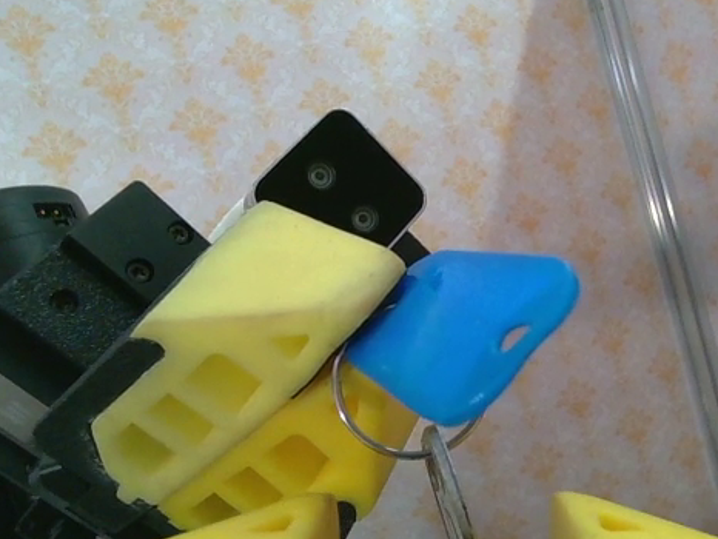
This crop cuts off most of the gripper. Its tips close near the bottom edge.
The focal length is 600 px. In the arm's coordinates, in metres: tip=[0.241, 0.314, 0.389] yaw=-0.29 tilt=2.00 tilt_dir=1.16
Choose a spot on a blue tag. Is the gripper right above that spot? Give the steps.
Blue tag: at (469, 331)
Where the gripper would land: (446, 521)
Gap right in the picture ≈ 0.011 m
Gap up in the picture ≈ -0.025 m, after correcting for the viewing angle (in raw pixels, the point is above the landing spot)
Picture right, in the arm's axes = (cos(yaw), sin(yaw)) = (cos(-0.29), sin(-0.29)) = (0.958, -0.286)
Picture up, in the arm's axes = (-sin(yaw), cos(yaw)) = (0.286, 0.958)
Move = gap right × picture right + gap up × picture up = 0.011 × (0.958, -0.286) + (-0.025) × (0.286, 0.958) = (0.003, -0.027) m
New position = tip + move = (0.241, 0.314) + (0.003, -0.027) = (0.244, 0.287) m
Distance to move = √(0.003² + (-0.027)²) = 0.027 m
Lined up (within 0.02 m)? 0.027 ≥ 0.02, so no
